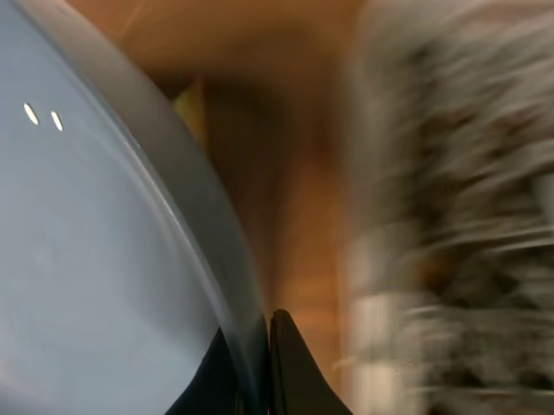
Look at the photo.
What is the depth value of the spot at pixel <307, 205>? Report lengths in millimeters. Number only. 314
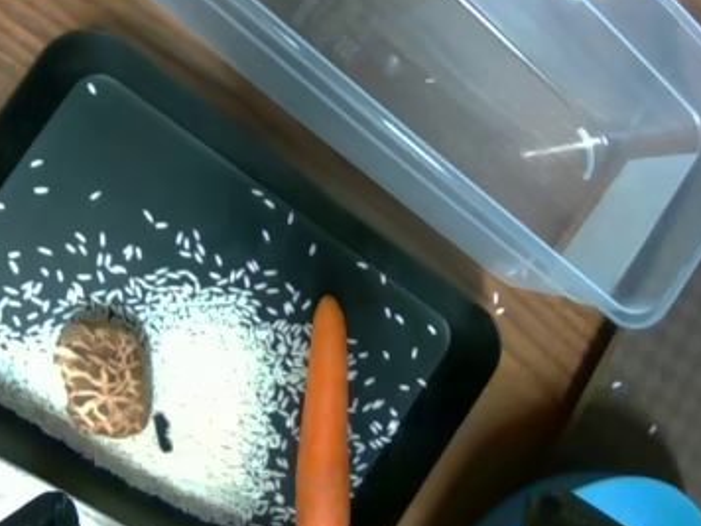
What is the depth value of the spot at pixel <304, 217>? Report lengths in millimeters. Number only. 350
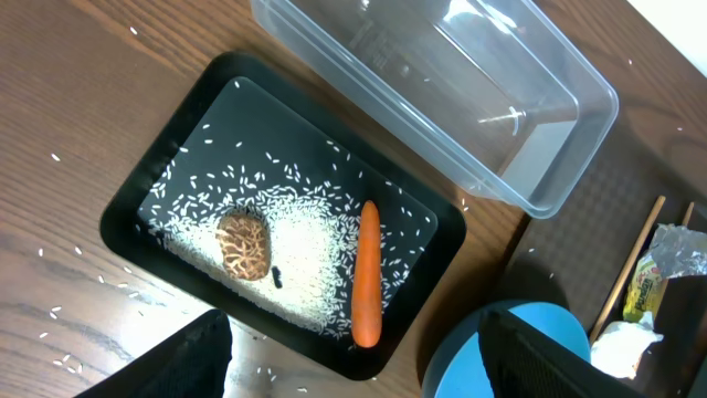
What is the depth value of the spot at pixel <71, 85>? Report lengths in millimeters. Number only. 289
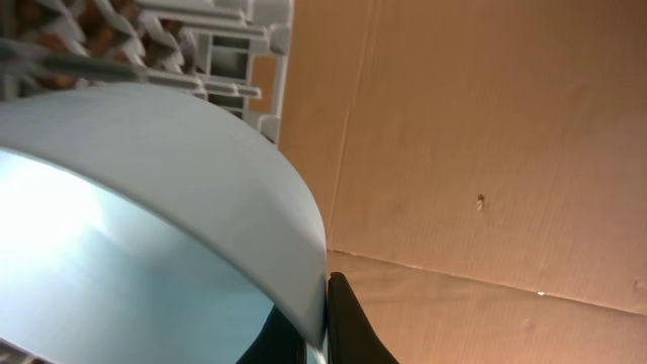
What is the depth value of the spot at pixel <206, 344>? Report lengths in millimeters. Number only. 136
